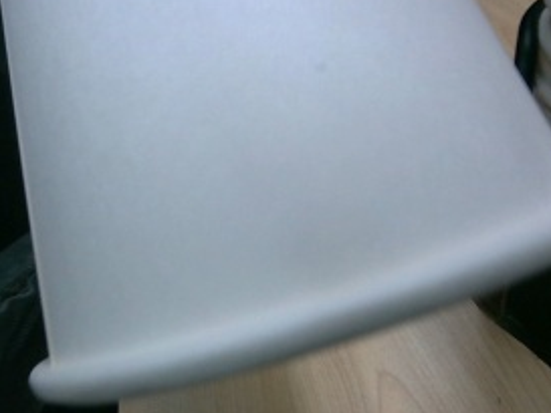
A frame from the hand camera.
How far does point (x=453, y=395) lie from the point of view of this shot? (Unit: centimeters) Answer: Looks like 19.5 centimeters.
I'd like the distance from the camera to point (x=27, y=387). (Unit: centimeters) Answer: About 6.4 centimeters.
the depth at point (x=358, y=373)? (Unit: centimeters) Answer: Roughly 21.0 centimeters.
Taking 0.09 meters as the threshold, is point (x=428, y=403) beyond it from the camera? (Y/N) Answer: Y
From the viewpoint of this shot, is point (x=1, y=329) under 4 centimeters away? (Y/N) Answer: N
